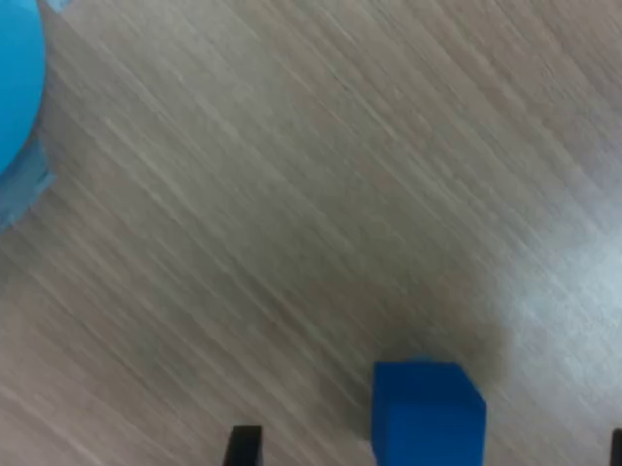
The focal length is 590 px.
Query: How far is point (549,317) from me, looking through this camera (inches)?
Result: 7 in
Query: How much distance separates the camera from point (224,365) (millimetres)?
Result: 171 mm
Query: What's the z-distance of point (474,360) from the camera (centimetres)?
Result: 18 cm
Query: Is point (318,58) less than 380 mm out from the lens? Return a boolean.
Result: true
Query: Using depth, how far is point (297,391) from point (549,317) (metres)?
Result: 0.08 m
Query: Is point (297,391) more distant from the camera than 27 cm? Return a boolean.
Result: false
